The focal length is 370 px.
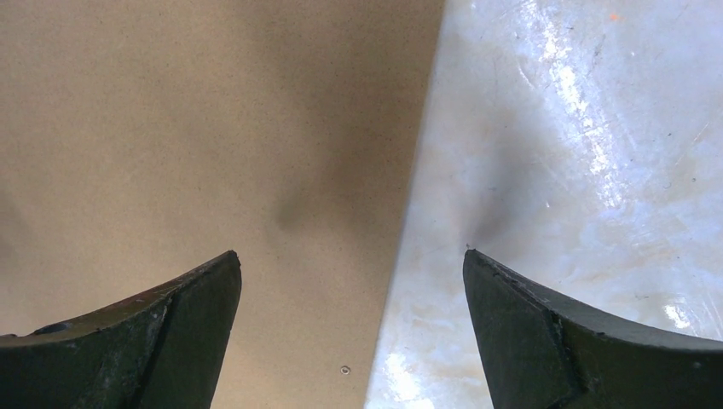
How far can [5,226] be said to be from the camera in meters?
0.21

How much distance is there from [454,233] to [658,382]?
0.10m

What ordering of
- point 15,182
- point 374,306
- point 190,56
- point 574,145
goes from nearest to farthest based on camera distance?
point 574,145 → point 190,56 → point 374,306 → point 15,182

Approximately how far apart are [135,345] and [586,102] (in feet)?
0.48

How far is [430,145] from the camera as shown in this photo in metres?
0.14

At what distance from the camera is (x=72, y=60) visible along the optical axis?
0.16 m

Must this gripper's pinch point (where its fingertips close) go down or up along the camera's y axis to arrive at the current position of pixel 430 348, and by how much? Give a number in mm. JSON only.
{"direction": "down", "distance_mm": 46}

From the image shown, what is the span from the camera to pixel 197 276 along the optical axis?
0.11m

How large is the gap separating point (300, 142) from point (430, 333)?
0.10 metres

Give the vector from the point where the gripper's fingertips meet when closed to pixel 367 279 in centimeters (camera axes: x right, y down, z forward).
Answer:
(0.7, 1.2, 1.7)

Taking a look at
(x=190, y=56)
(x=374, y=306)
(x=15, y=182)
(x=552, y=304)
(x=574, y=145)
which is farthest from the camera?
(x=15, y=182)

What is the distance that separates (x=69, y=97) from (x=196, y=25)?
0.08 meters

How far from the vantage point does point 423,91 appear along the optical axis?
0.13 meters

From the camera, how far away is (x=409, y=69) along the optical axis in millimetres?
131

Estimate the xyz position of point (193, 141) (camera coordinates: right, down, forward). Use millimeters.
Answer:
(-75, -29, 162)

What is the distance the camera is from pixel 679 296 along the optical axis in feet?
0.46

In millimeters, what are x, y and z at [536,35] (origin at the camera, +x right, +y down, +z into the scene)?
(57, -56, 119)

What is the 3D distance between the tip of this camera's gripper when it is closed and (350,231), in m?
0.01

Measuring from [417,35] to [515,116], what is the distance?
4.4 cm

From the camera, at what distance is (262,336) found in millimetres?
195

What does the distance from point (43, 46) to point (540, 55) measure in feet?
0.68

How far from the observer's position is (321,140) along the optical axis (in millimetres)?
148

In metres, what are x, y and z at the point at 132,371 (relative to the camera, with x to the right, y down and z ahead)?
(-0.048, 0.034, 0.076)

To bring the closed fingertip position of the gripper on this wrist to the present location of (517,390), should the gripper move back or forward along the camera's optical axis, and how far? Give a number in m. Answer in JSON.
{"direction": "back", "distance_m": 0.050}

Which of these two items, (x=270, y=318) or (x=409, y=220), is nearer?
(x=409, y=220)

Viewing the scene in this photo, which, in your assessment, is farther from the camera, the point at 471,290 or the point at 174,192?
the point at 174,192

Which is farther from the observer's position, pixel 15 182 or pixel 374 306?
pixel 15 182
